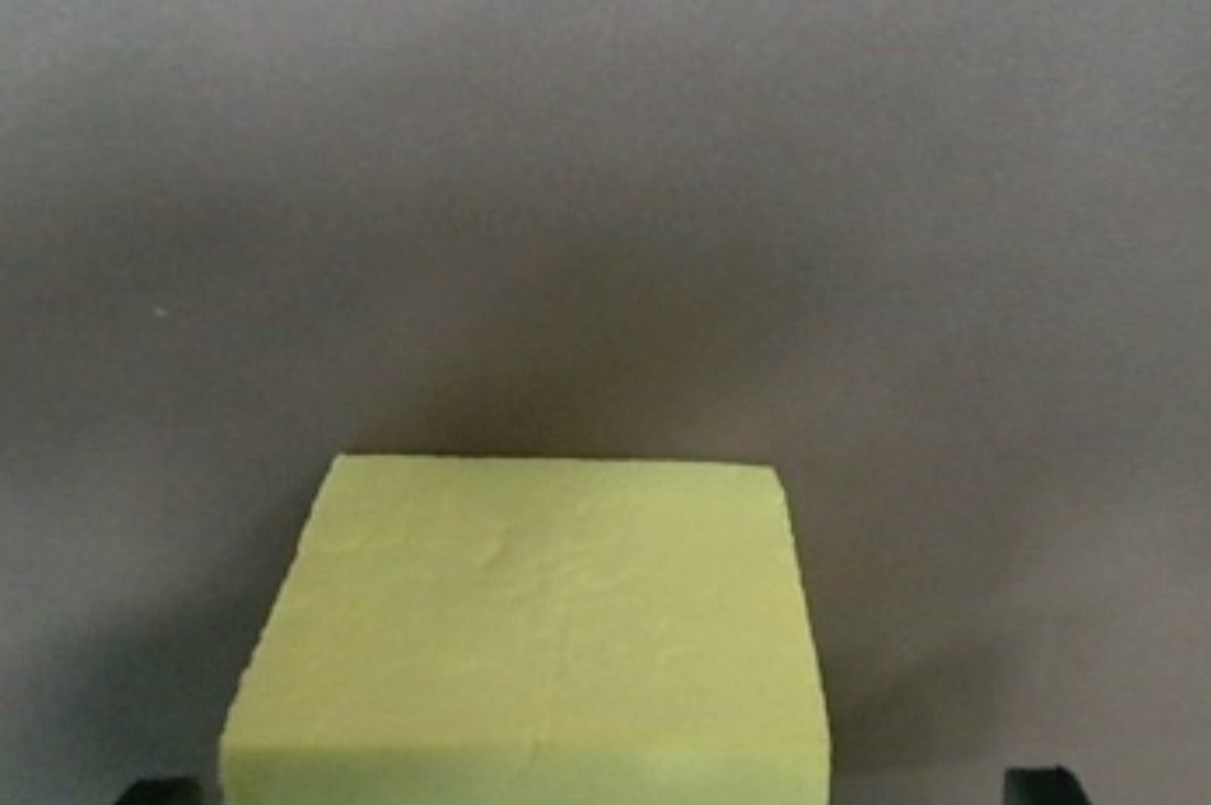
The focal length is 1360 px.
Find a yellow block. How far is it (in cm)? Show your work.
Location: (530, 736)
Edges: (225, 792), (824, 792)
Apparent size = 824 - 225 = 599 px
True size ≈ 5.8 cm
Distance from the camera = focal length × true size / apparent size = 1360 × 5.8 / 599 = 13.2 cm
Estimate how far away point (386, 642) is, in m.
0.144
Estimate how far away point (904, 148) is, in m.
0.174
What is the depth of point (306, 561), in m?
0.158
